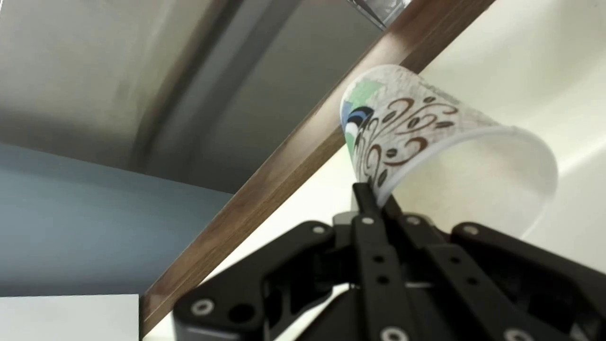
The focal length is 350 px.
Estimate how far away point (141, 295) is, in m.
0.527
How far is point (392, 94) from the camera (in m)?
0.184
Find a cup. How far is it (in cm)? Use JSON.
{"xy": [464, 167], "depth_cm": 17.9}
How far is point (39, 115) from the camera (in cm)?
40.9
